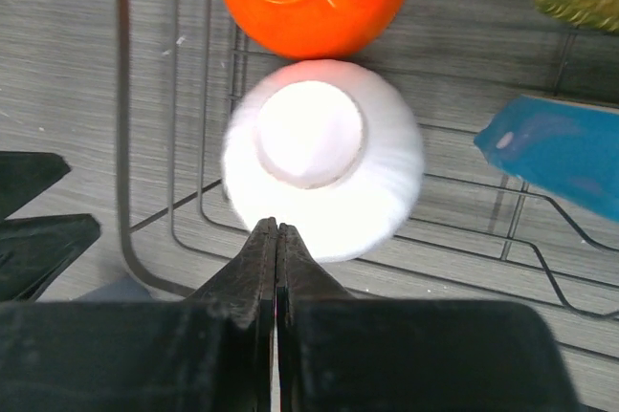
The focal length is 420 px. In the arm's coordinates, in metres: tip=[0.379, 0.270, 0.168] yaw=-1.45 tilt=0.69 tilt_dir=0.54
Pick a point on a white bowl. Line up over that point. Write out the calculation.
White bowl: pixel (322, 146)
Spot straight below the gripper: (316, 189)
Offset right in the picture ≈ 0.001 m
Offset up in the picture ≈ 0.020 m
Picture right, in the arm's axes = (cos(yaw), sin(yaw)) = (cos(-1.45), sin(-1.45)) = (0.121, -0.993)
Picture up, in the arm's axes = (-sin(yaw), cos(yaw)) = (0.993, 0.121)
Move = offset right * picture right + offset up * picture up = 0.001 * (0.121, -0.993) + 0.020 * (0.993, 0.121) = (0.020, 0.001) m
Target = tip + move = (0.379, 0.270) + (0.020, 0.001) = (0.399, 0.271) m
Length of the move = sqrt(0.020^2 + 0.001^2) = 0.02002 m
Lined up before the move (within 0.02 m)? 0.02002 >= 0.02, so no
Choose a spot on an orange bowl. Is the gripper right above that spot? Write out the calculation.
Orange bowl: pixel (314, 3)
Spot straight below the gripper: (316, 189)
Offset right in the picture ≈ -0.008 m
Offset up in the picture ≈ 0.088 m
Picture right, in the arm's axes = (cos(yaw), sin(yaw)) = (cos(-1.45), sin(-1.45)) = (0.121, -0.993)
Picture up, in the arm's axes = (-sin(yaw), cos(yaw)) = (0.993, 0.121)
Move = offset right * picture right + offset up * picture up = -0.008 * (0.121, -0.993) + 0.088 * (0.993, 0.121) = (0.086, 0.019) m
Target = tip + move = (0.379, 0.270) + (0.086, 0.019) = (0.465, 0.289) m
Length of the move = sqrt(0.086^2 + 0.019^2) = 0.088 m
Lined up (within 0.02 m)? 0.088 >= 0.02, so no
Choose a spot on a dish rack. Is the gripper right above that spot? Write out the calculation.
Dish rack: pixel (495, 242)
Spot straight below the gripper: (316, 189)
Offset right in the picture ≈ 0.099 m
Offset up in the picture ≈ -0.055 m
Picture right, in the arm's axes = (cos(yaw), sin(yaw)) = (cos(-1.45), sin(-1.45)) = (0.121, -0.993)
Picture up, in the arm's axes = (-sin(yaw), cos(yaw)) = (0.993, 0.121)
Move = offset right * picture right + offset up * picture up = 0.099 * (0.121, -0.993) + (-0.055) * (0.993, 0.121) = (-0.043, -0.105) m
Target = tip + move = (0.379, 0.270) + (-0.043, -0.105) = (0.336, 0.165) m
Length of the move = sqrt((-0.043)^2 + (-0.105)^2) = 0.113 m
Lined up (within 0.02 m)? 0.113 >= 0.02, so no
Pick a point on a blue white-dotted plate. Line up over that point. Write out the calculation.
Blue white-dotted plate: pixel (602, 154)
Spot straight below the gripper: (316, 189)
Offset right in the picture ≈ 0.094 m
Offset up in the picture ≈ 0.034 m
Picture right, in the arm's axes = (cos(yaw), sin(yaw)) = (cos(-1.45), sin(-1.45)) = (0.121, -0.993)
Picture up, in the arm's axes = (-sin(yaw), cos(yaw)) = (0.993, 0.121)
Move = offset right * picture right + offset up * picture up = 0.094 * (0.121, -0.993) + 0.034 * (0.993, 0.121) = (0.045, -0.089) m
Target = tip + move = (0.379, 0.270) + (0.045, -0.089) = (0.424, 0.181) m
Length of the move = sqrt(0.045^2 + (-0.089)^2) = 0.100 m
Lined up before the move (within 0.02 m)? 0.100 >= 0.02, so no
